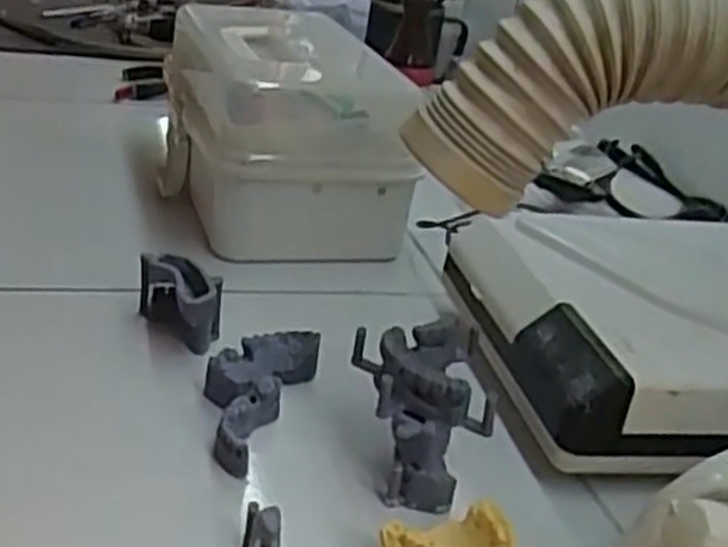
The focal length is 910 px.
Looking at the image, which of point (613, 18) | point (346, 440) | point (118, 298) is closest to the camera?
point (613, 18)

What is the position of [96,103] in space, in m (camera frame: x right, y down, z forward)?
(-0.262, -0.166, 0.869)

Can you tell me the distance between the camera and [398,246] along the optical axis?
2.179 feet

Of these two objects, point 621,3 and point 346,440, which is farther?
point 346,440

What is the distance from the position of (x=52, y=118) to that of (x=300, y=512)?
58.1cm

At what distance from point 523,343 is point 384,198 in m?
0.180

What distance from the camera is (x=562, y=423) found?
0.446 meters

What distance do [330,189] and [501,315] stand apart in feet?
0.552

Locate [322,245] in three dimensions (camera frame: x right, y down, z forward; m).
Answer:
(-0.030, -0.020, 0.645)

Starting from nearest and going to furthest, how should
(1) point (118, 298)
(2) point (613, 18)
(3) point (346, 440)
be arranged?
(2) point (613, 18)
(3) point (346, 440)
(1) point (118, 298)

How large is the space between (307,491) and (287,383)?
0.077 meters

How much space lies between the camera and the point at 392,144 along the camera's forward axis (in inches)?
24.71

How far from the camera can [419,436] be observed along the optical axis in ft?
1.375

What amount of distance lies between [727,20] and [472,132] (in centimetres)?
11.1

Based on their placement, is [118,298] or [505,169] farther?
[118,298]

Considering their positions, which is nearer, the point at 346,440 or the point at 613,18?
the point at 613,18

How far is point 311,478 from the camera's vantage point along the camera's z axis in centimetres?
45.1

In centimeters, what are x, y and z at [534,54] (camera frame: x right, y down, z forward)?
(7.1, -9.2, 38.9)

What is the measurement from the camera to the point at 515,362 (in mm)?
490

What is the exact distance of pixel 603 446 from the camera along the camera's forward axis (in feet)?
1.459

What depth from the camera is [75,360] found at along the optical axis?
1.785 ft

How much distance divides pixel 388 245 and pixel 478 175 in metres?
0.255

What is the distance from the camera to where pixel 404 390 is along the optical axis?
425 mm
